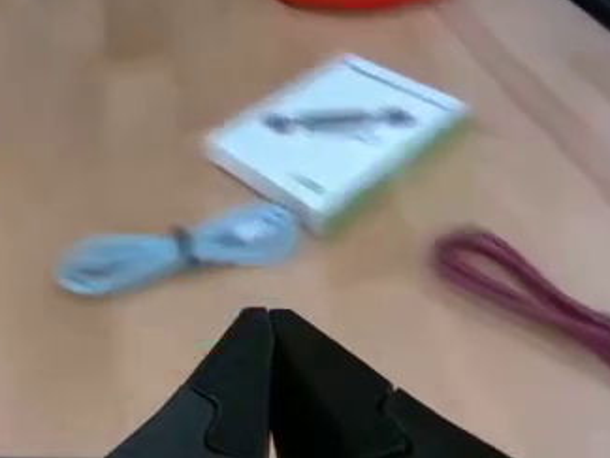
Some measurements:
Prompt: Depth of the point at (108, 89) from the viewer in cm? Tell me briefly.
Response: The point at (108, 89) appears at a camera distance of 38.7 centimetres.

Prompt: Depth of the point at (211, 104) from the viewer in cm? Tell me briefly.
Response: The point at (211, 104) appears at a camera distance of 37.4 centimetres.

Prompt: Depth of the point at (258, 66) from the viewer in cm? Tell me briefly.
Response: The point at (258, 66) appears at a camera distance of 40.3 centimetres.

